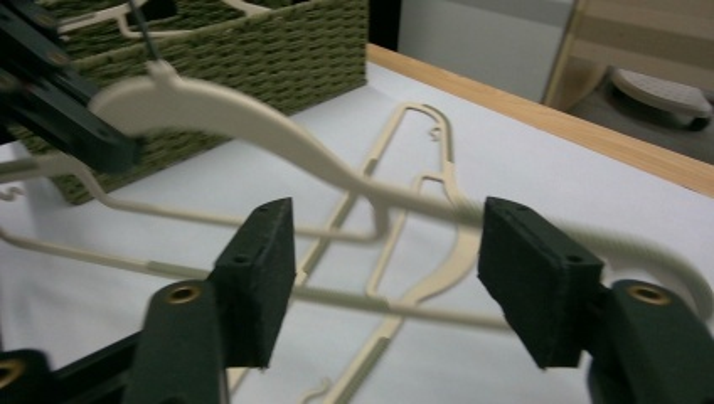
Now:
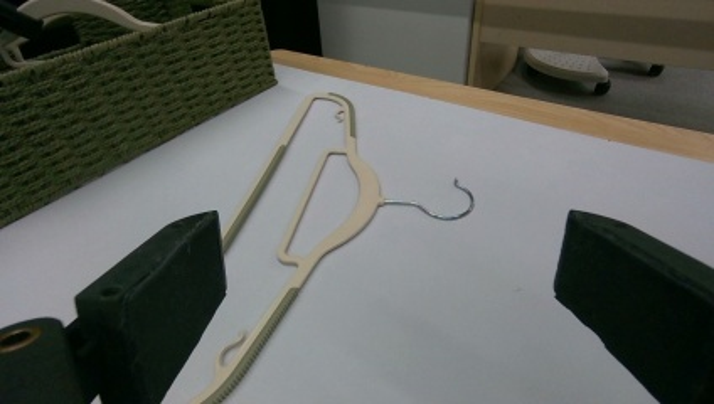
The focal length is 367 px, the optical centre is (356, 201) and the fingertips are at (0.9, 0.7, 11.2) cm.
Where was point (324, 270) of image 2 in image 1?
[416, 321]
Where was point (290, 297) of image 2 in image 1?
[380, 348]
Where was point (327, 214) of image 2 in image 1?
[421, 252]
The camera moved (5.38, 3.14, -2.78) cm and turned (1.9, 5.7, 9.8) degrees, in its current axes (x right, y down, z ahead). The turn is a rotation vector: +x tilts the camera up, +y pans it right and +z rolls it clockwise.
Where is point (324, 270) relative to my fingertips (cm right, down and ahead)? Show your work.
Match in image 1: (416, 321)
Lens distortion: small
Corrected for the turn = (416, 321) rotated by (-1.9, -5.7, -9.8) degrees = (400, 324)
Disparity in x = 400 - 324 = 76 px
Pixels from centre = 400 - 356 = 44 px
Depth = (focal length × move right - pixels from centre × move ahead) / disparity = (367 × 5.38 - 44 × (-2.78)) / 76 = (1974.46 - (-122.32)) / 76 = 2096.78 / 76 = 27.6 cm
Right of the camera = (x - centre x) × depth / focal length = (324 - 356) × 27.6 / 367 = -2.4 cm
Down from the camera = (y - centre y) × depth / focal length = (270 - 201) × 27.6 / 367 = 5.2 cm
Offset = (right, down, depth) - fingertips = (-2.4, 5.2, 27.6) - (0.9, 0.7, 11.2) = (-3.3, 4.5, 16.4) cm
Would the fingertips close on that exact spot? no
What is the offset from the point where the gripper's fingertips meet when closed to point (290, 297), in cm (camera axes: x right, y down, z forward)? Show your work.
Match in image 1: (380, 348)
Lens distortion: small
Corrected for the turn = (380, 348) rotated by (-1.9, -5.7, -9.8) degrees = (370, 358)
Disparity in x = 370 - 290 = 80 px
Pixels from centre = 370 - 356 = 14 px
Depth = (focal length × move right - pixels from centre × move ahead) / disparity = (367 × 5.38 - 14 × (-2.78)) / 80 = (1974.46 - (-38.92)) / 80 = 2013.38 / 80 = 25.2 cm
Right of the camera = (x - centre x) × depth / focal length = (290 - 356) × 25.2 / 367 = -4.5 cm
Down from the camera = (y - centre y) × depth / focal length = (297 - 201) × 25.2 / 367 = 6.6 cm
Offset = (right, down, depth) - fingertips = (-4.5, 6.6, 25.2) - (0.9, 0.7, 11.2) = (-5.4, 5.9, 14.0) cm
Would the fingertips close on that exact spot? no
